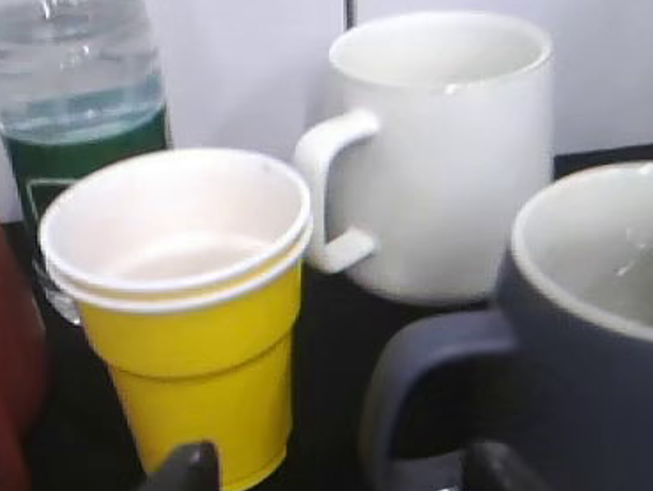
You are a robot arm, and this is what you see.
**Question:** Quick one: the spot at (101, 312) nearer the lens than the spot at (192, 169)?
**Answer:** Yes.

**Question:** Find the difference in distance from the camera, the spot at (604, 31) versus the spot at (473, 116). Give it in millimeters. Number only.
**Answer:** 107

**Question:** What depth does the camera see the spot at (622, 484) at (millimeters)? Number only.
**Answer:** 208

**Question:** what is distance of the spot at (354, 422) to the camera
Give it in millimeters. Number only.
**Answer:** 287

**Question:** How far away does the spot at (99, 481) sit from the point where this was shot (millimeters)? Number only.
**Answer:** 270

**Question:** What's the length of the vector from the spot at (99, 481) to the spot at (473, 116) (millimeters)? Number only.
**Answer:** 172

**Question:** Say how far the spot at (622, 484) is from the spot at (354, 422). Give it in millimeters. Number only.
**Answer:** 99

